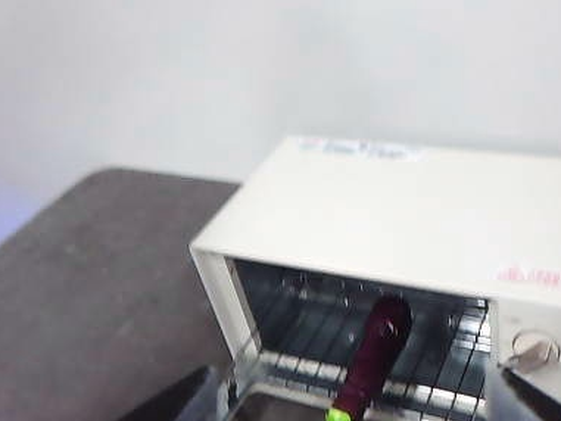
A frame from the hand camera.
I need the actual distance from the oven at (463, 227) to the surface at (178, 287), not the on-screen one.
Options: 40.2 inches | 18.3 inches
Answer: 18.3 inches
I need the actual distance from the surface at (115, 81) to the surface at (92, 77), not the on-screen one.
Options: 3.5 inches | 1.9 inches
Answer: 1.9 inches
I need the actual distance from the surface at (460, 317) to the surface at (258, 122), not the on-screen one.
Options: 19.0 inches | 9.2 inches | 4.4 inches | 39.6 inches
Answer: 19.0 inches
I need the actual distance from the surface at (133, 326) to the surface at (174, 181), not the on-screen one.
Options: 13.8 inches | 20.7 inches
Answer: 13.8 inches
Find out if the oven at (463, 227) is farther than 30 inches from the camera
Options: Yes | No
Answer: No
